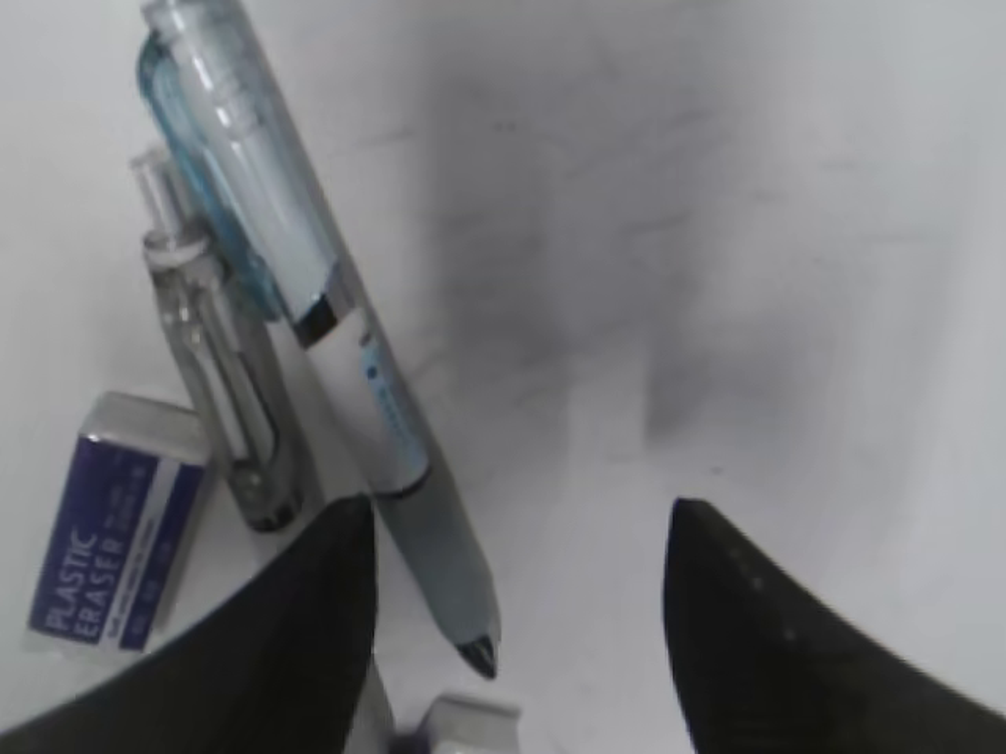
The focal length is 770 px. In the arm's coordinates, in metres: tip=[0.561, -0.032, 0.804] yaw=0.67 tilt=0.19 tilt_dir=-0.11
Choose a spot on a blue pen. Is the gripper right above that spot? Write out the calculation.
Blue pen: pixel (321, 336)
Going straight down, the gripper lands at: (493, 435)
Offset right in the picture ≈ -0.030 m
Offset up in the picture ≈ 0.028 m
Picture right, in the arm's axes = (cos(yaw), sin(yaw)) = (cos(0.67), sin(0.67)) = (0.784, 0.621)
Picture up, in the arm's axes = (-sin(yaw), cos(yaw)) = (-0.621, 0.784)
Move = offset right × picture right + offset up × picture up = -0.030 × (0.784, 0.621) + 0.028 × (-0.621, 0.784) = (-0.041, 0.003) m
Goal = tip + move = (0.561, -0.032) + (-0.041, 0.003) = (0.520, -0.029) m
Distance to move = √((-0.041)² + 0.003²) = 0.041 m
Lined up (within 0.02 m)? 0.041 ≥ 0.02, so no
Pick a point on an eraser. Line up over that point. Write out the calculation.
Eraser: pixel (117, 541)
Going straight down, the gripper lands at: (493, 435)
Offset right in the picture ≈ -0.069 m
Offset up in the picture ≈ -0.010 m
Picture right, in the arm's axes = (cos(yaw), sin(yaw)) = (cos(0.67), sin(0.67)) = (0.784, 0.621)
Picture up, in the arm's axes = (-sin(yaw), cos(yaw)) = (-0.621, 0.784)
Move = offset right × picture right + offset up × picture up = -0.069 × (0.784, 0.621) + (-0.010) × (-0.621, 0.784) = (-0.048, -0.051) m
Goal = tip + move = (0.561, -0.032) + (-0.048, -0.051) = (0.513, -0.083) m
Distance to move = √((-0.048)² + (-0.051)²) = 0.070 m
Lined up to begin with (within 0.02 m)? 0.070 ≥ 0.02, so no
